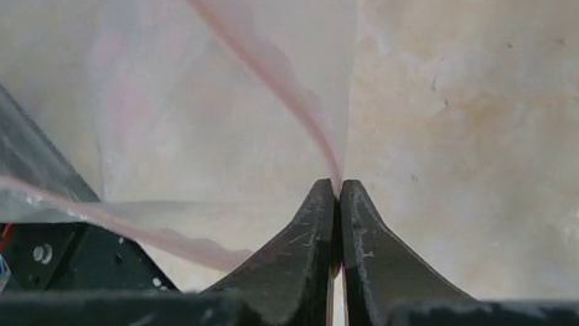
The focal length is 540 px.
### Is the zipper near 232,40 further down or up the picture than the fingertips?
In the picture, the zipper near 232,40 appears further up.

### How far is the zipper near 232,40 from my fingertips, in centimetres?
Estimated at 22.2 cm.

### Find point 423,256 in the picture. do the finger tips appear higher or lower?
In the picture, the finger tips appear higher than point 423,256.

